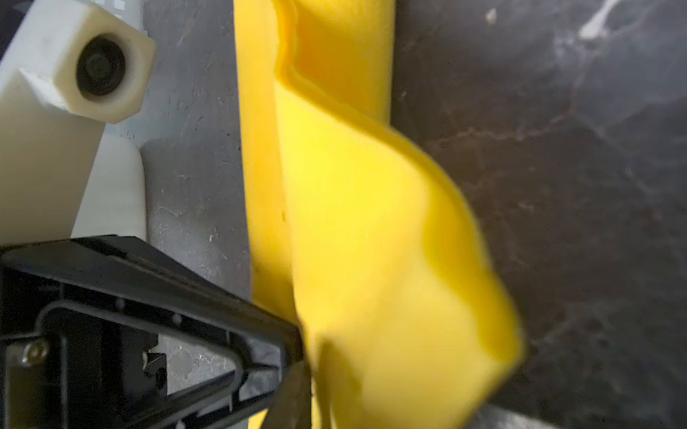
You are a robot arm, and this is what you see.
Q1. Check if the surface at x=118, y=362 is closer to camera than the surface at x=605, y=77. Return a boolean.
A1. false

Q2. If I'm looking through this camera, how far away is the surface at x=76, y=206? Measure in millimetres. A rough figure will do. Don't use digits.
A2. one hundred forty-three millimetres

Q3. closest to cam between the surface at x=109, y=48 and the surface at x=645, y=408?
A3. the surface at x=645, y=408

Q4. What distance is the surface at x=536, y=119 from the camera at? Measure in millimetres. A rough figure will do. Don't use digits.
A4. seventy millimetres

